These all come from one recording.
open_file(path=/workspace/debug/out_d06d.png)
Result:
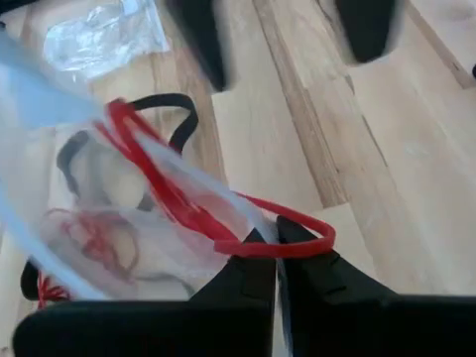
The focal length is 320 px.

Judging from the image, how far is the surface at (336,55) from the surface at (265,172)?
142 mm
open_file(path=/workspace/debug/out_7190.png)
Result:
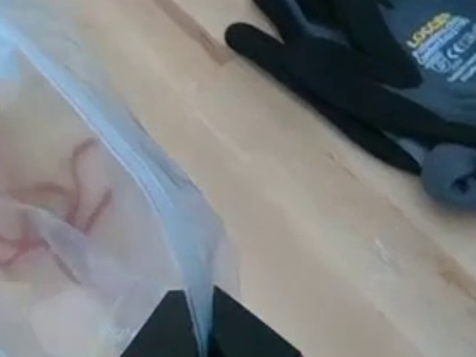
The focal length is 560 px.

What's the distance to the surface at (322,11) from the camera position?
340 mm
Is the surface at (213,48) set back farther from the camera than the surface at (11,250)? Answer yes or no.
Yes
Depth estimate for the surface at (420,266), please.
267 mm
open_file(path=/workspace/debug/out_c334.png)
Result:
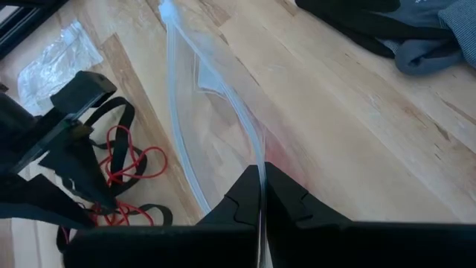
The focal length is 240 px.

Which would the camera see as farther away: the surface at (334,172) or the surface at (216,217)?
The surface at (334,172)
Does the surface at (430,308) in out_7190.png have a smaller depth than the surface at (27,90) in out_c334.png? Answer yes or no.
Yes
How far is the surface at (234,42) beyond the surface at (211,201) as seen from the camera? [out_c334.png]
57 mm
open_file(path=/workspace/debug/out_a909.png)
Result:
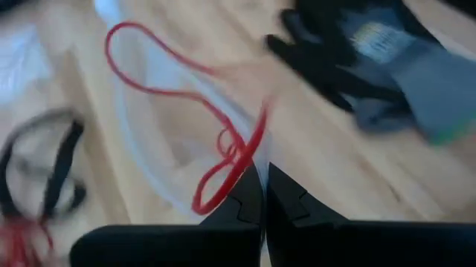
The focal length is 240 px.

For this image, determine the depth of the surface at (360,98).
225 mm
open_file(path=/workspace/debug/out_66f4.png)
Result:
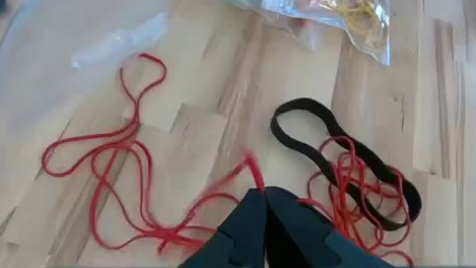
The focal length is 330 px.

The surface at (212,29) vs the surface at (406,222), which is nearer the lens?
The surface at (406,222)
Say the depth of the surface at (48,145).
262 mm
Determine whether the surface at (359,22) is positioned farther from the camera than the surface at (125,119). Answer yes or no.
Yes
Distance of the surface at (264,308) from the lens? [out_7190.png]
250 mm
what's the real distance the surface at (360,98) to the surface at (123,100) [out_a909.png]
270 mm
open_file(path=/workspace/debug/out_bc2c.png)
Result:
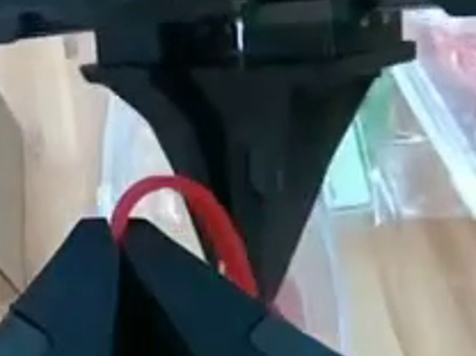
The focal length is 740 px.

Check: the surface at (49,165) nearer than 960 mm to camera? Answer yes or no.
Yes
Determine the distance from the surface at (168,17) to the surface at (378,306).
227 mm
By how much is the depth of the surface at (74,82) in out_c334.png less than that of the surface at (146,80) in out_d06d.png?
186 mm
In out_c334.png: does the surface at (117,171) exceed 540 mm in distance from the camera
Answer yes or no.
No
